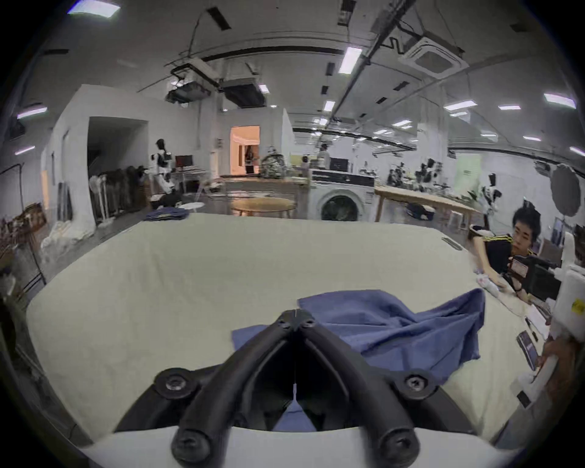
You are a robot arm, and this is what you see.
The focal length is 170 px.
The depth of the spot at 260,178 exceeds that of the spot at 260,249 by 1.0 metres.
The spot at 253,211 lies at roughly 1.7 metres from the camera.
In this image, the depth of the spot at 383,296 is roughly 0.4 metres.
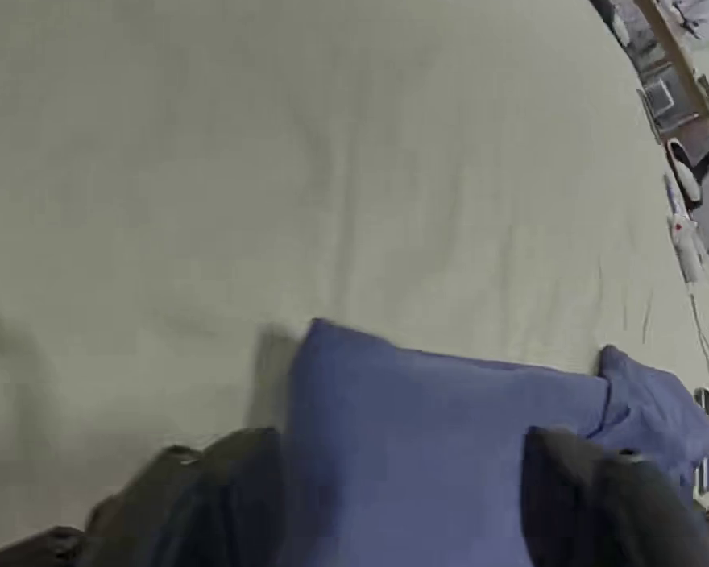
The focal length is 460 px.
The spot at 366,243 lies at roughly 0.2 metres from the camera.
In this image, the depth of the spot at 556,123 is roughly 0.4 metres.
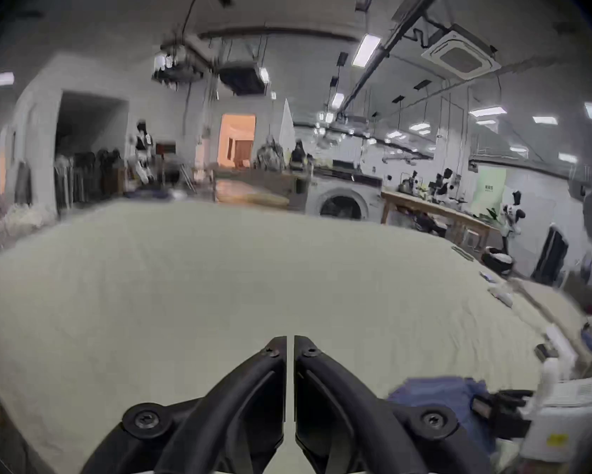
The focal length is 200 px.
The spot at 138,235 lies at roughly 0.5 metres from the camera.
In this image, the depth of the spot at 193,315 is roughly 0.3 metres.
